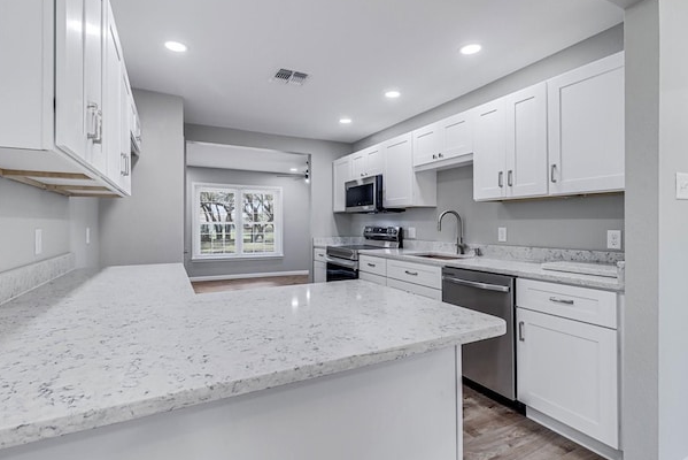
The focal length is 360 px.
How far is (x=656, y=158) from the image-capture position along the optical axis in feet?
5.20

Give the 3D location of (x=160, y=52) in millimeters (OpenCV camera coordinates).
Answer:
(-1343, -1297, 2608)

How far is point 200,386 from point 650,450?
6.60 feet

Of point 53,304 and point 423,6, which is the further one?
point 423,6

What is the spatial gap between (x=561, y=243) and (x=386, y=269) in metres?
1.52

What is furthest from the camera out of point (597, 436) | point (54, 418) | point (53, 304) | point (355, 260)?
point (355, 260)

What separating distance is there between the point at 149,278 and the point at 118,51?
1.14 meters

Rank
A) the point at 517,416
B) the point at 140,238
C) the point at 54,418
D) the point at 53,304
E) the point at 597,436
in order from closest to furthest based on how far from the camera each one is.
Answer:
1. the point at 54,418
2. the point at 53,304
3. the point at 597,436
4. the point at 517,416
5. the point at 140,238

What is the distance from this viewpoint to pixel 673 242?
163cm

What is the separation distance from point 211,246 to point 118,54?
642cm

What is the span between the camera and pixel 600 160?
212cm

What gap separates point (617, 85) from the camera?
2.02 metres

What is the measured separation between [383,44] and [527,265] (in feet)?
6.07

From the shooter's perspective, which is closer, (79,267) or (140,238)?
(79,267)

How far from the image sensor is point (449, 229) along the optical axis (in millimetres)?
3714

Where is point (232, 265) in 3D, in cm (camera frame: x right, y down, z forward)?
(-244, 77, 784)

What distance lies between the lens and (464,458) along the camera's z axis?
6.18 ft

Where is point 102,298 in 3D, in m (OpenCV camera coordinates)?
(-0.95, 0.27, 1.41)

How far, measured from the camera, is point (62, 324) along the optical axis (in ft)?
3.35

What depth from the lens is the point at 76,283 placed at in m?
1.76

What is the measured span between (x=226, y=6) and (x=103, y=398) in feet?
7.24

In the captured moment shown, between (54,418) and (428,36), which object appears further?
(428,36)

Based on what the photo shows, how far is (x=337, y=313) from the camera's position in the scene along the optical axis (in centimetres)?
112
